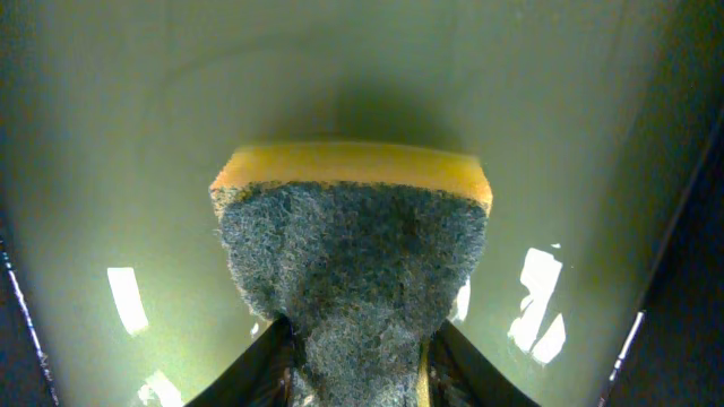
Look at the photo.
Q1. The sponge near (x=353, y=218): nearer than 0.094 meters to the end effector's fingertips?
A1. yep

